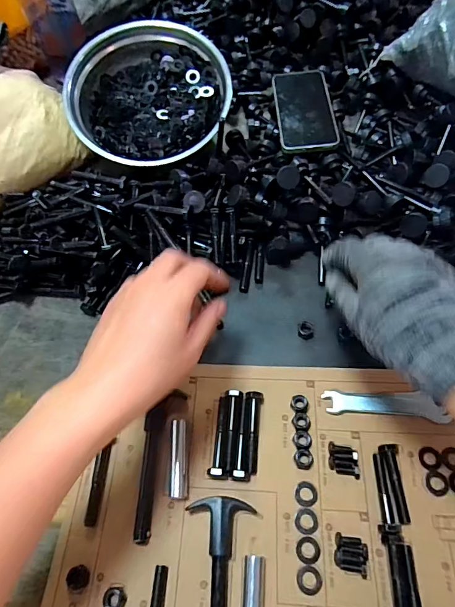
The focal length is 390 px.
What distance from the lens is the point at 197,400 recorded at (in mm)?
385

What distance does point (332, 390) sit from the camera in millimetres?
379

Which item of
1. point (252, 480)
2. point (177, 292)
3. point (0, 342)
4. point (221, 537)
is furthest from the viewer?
point (0, 342)

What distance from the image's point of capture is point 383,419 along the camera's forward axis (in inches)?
14.37

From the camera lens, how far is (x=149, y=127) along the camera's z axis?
1.757ft

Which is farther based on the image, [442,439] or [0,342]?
[0,342]

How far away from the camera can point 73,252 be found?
0.422 meters

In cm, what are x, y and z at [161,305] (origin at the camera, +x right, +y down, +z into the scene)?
(-4.7, 0.2, 27.9)

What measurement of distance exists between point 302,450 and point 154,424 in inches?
5.44

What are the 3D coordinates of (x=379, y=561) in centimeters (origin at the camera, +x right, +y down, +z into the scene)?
(12.1, 20.5, 31.2)

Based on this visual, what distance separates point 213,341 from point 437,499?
0.245 meters

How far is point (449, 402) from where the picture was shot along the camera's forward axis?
0.857 ft

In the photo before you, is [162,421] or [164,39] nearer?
[162,421]

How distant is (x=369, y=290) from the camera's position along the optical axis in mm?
292

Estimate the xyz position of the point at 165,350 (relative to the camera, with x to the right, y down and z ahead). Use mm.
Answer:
(-42, 33, 271)

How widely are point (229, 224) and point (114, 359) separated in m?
0.246

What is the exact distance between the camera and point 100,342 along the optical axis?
0.268 metres

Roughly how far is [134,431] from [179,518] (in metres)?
0.088

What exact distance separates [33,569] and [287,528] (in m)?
0.212

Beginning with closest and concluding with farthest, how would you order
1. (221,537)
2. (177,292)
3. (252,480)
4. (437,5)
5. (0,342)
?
(177,292), (221,537), (252,480), (0,342), (437,5)

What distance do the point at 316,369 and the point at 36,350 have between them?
0.961 ft

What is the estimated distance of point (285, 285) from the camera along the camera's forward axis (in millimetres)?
450
